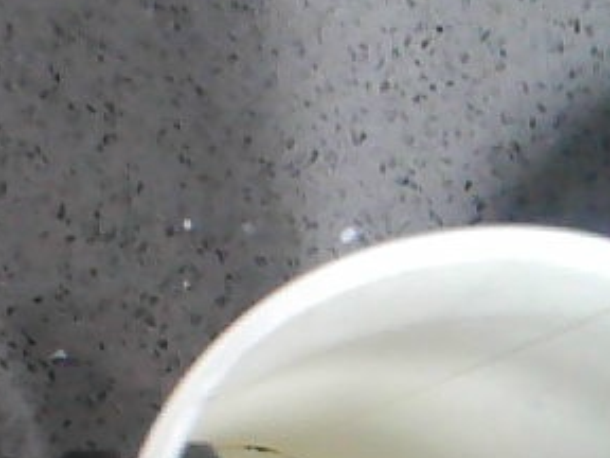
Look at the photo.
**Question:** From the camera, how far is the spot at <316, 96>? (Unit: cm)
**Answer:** about 25.5 cm

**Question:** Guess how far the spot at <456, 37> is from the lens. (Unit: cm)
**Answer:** about 26.2 cm

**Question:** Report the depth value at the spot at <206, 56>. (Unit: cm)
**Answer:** about 25.2 cm

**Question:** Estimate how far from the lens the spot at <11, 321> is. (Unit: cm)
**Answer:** about 23.7 cm

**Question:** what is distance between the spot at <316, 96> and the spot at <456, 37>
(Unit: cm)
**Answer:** about 3.7 cm

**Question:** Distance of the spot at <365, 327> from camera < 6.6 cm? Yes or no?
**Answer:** no

